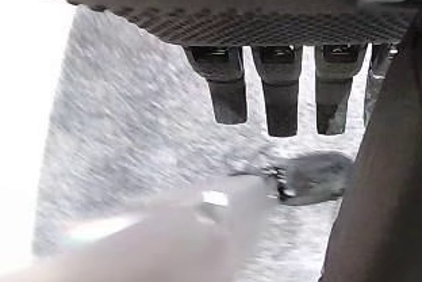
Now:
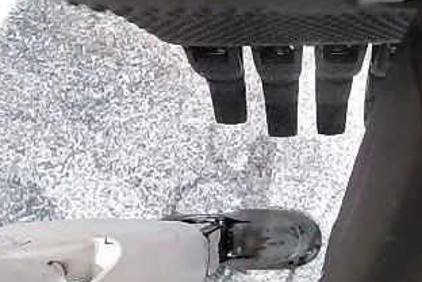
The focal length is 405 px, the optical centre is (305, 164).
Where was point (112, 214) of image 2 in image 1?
[184, 183]
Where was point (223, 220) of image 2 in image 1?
[273, 169]
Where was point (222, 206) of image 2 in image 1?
[269, 162]
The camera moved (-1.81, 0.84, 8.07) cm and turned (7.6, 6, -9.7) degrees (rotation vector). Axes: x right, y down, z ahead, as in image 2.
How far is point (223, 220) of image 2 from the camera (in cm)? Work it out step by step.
In image 1: (273, 169)
Lens distortion: small
With the camera's turn undone = (273, 169) rotated by (-7.6, -6, 9.7) degrees = (224, 214)
Shift in y = 214 - 220 = -6 px, too small to triangulate
Depth ≈ 46.0 cm
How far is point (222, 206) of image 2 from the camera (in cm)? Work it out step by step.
In image 1: (269, 162)
Lens distortion: small
With the camera's turn undone = (269, 162) rotated by (-7.6, -6, 9.7) degrees = (222, 206)
Shift in x = 222 - 222 = 0 px, too small to triangulate
Depth ≈ 49.3 cm
